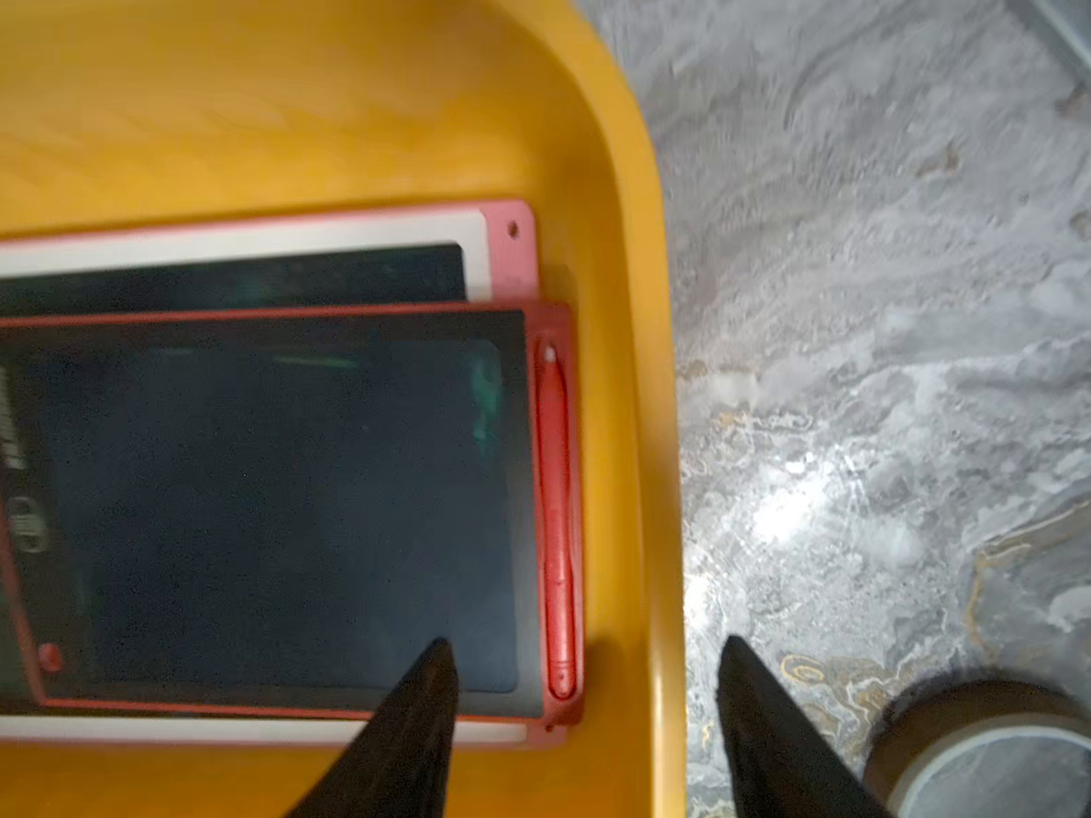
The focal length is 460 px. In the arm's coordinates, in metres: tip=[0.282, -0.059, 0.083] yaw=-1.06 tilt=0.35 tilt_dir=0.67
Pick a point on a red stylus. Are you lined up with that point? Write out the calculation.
Red stylus: pixel (553, 402)
Spot straight below the gripper: (608, 534)
Gap right in the image ~ -0.018 m
Gap up in the image ~ 0.045 m
Image right, in the arm's axes = (cos(yaw), sin(yaw)) = (cos(-1.06), sin(-1.06)) = (0.489, -0.872)
Image up, in the arm's axes = (-sin(yaw), cos(yaw)) = (0.872, 0.489)
Move = gap right * image right + gap up * image up = -0.018 * (0.489, -0.872) + 0.045 * (0.872, 0.489) = (0.030, 0.038) m
Target = tip + move = (0.282, -0.059) + (0.030, 0.038) = (0.312, -0.021) m
Distance to move = sqrt(0.030**2 + 0.038**2) = 0.048 m
Lined up (within 0.02 m)? 0.048 >= 0.02, so no
